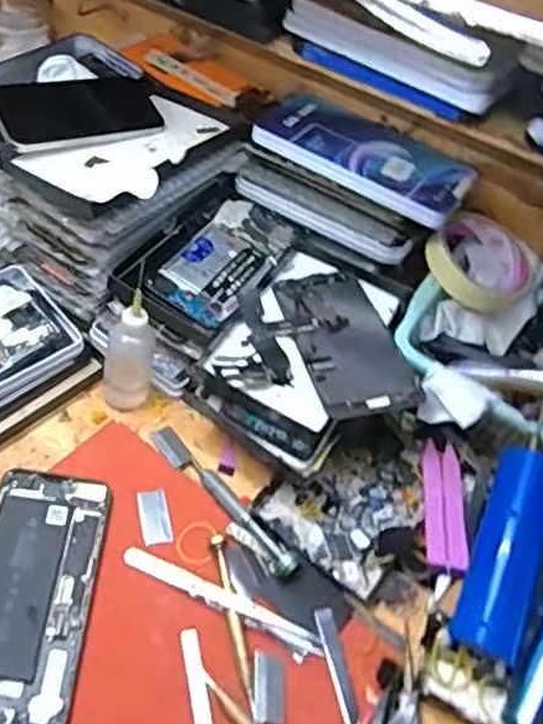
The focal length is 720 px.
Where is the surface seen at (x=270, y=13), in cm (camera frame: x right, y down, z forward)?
(0.0, -29.7, 58.2)

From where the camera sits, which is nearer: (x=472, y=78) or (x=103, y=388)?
(x=472, y=78)

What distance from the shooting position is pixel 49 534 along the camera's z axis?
48.3cm

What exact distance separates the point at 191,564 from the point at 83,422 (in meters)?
0.136

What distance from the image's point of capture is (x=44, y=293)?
601 mm

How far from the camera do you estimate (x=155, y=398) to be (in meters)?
0.583

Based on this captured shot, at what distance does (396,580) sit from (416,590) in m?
0.014

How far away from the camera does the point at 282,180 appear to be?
65.9cm

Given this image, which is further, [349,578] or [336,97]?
[336,97]

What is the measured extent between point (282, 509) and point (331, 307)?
0.162m

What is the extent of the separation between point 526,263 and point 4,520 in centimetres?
47.4

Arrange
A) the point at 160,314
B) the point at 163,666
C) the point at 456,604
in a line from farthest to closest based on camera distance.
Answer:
the point at 160,314 → the point at 456,604 → the point at 163,666

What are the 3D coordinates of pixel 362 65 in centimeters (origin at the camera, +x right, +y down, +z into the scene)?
(7.3, -23.8, 55.9)

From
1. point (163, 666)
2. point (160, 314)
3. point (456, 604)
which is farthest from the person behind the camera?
point (160, 314)

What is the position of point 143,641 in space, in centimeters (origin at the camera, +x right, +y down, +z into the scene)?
(-7.9, 16.5, 45.7)

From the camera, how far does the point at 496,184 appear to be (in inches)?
25.12

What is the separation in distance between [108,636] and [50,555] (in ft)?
0.206

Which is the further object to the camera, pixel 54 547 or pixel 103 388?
pixel 103 388

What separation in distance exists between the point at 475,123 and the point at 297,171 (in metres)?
0.163

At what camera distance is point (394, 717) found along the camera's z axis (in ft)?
1.510

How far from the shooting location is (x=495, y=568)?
49.3 cm

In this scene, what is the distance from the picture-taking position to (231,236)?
62.7cm

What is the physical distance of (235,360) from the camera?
0.547m
